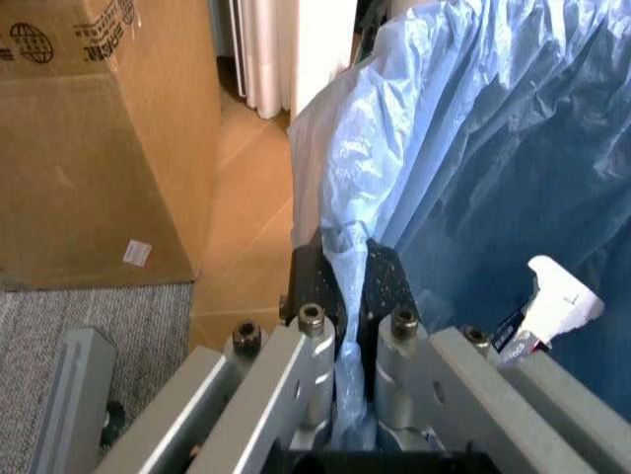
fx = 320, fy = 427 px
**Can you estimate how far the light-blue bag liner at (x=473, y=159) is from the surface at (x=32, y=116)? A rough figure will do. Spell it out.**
fourteen inches

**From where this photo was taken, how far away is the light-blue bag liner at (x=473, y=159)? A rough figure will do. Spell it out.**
eight inches

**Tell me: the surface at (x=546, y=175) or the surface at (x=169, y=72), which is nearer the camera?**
the surface at (x=546, y=175)

